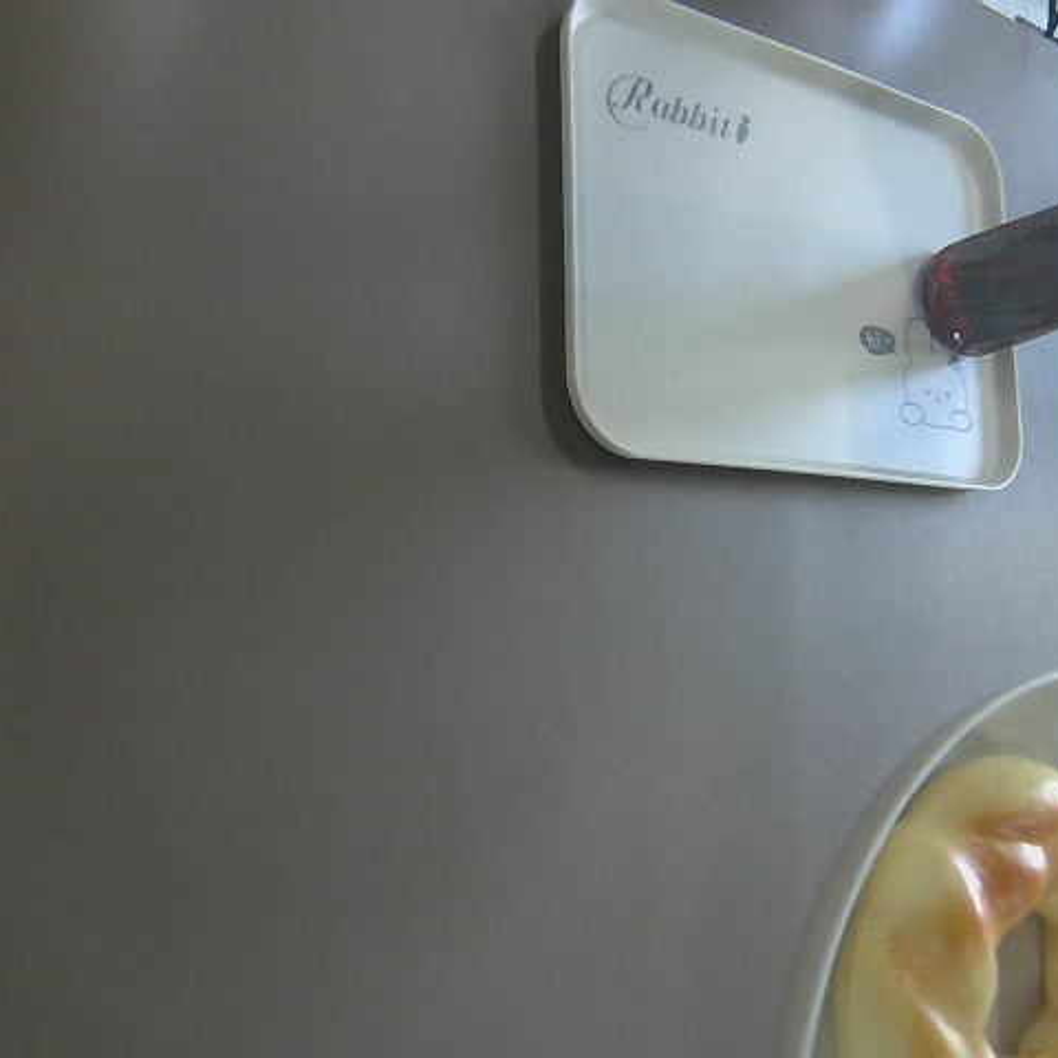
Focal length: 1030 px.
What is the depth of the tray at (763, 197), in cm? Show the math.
True span ≈ 22.2 cm
Edge pixels: (791, 49), (791, 470)
Span in pixels = 470 − 49 = 421 px
Distance = focal length × true span / span in pixels = 1030 × 22.2 / 421 = 54.3 cm
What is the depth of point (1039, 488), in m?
0.612
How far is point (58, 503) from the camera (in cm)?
32.6
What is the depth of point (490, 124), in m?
0.432
